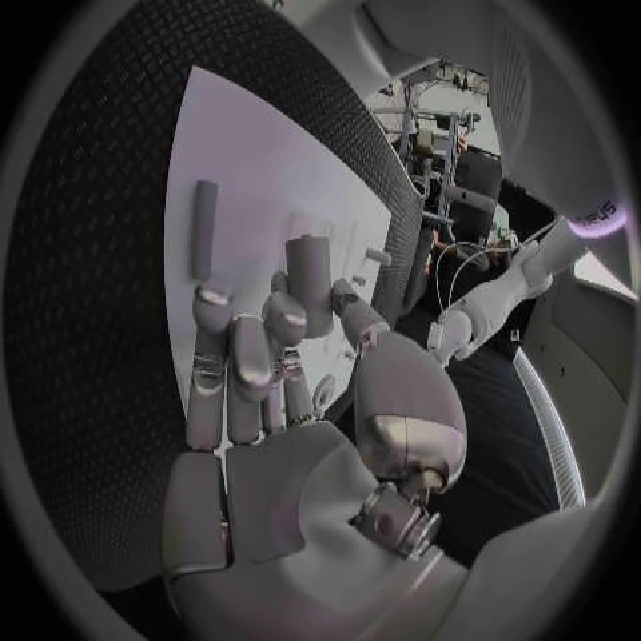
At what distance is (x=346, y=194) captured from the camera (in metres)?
0.21

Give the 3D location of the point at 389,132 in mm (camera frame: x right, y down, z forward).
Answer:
(692, -1415, 1261)

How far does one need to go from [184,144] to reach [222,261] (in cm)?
7.3

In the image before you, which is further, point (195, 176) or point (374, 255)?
point (374, 255)

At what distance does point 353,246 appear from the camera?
0.834 ft

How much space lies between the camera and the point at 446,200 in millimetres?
946

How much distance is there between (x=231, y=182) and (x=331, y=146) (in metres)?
0.13

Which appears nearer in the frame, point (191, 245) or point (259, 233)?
point (191, 245)

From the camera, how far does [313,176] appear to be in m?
0.16

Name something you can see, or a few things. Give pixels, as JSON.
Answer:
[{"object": "small grey block", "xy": [309, 283]}]

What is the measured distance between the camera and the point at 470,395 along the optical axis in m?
1.23

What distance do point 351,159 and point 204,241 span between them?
20.5cm

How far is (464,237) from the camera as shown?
3.250ft

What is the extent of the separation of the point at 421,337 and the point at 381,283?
1664 mm

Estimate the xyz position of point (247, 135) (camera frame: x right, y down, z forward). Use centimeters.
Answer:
(-5.1, -11.1, 10.2)

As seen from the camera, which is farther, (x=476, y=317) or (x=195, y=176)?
(x=476, y=317)

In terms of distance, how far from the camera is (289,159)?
5.36 inches

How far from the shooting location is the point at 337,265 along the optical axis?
244mm
